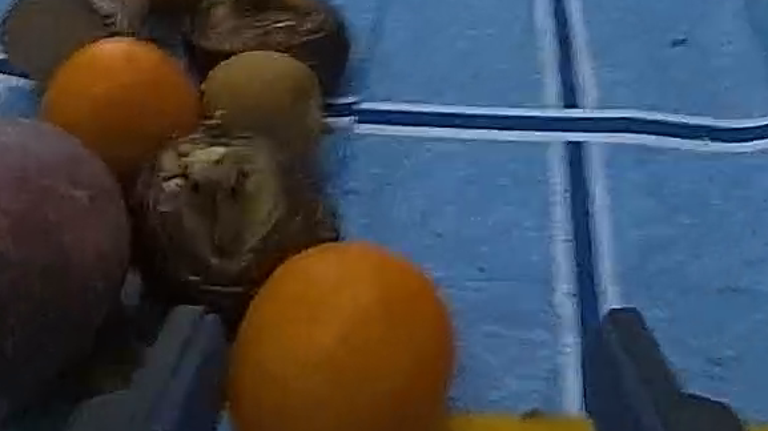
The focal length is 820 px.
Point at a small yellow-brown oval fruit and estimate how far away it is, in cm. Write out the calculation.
Position in the image: (269, 95)
Edge pixels: (211, 73), (322, 117)
Apparent span = √((322 − 211)² + (117 − 73)²) = 119 px
Physical span ≈ 2.5 cm
Depth = focal length × physical span / apparent span = 820 × 2.5 / 119 = 17.2 cm
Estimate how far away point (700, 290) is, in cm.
14.6
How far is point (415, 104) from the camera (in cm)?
19.2
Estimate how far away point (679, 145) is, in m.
0.177
